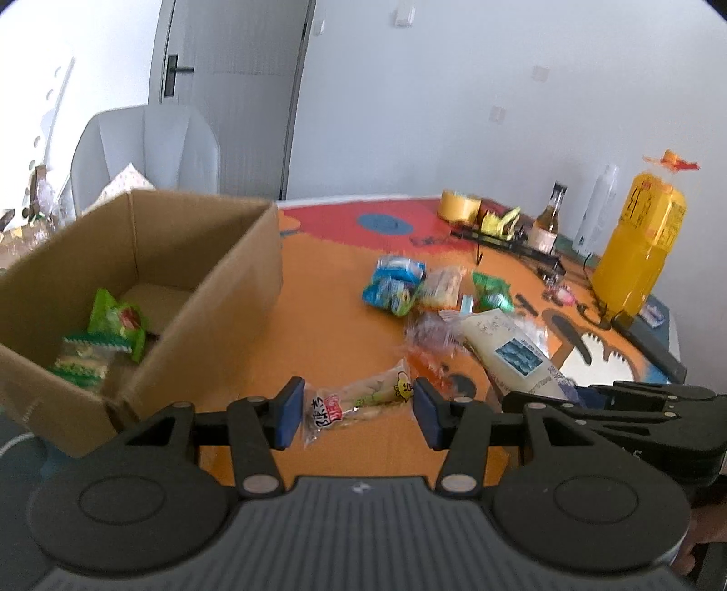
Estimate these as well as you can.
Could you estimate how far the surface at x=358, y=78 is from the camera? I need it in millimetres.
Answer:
About 1317 mm
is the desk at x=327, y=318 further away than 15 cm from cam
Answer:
Yep
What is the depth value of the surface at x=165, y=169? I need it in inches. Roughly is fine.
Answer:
About 33 in
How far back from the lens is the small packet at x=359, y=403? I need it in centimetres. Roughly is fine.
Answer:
About 14 cm
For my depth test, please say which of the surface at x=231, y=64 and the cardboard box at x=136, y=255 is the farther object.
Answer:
The surface at x=231, y=64
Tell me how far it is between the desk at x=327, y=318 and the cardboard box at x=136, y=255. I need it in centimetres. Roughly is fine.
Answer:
About 20 cm
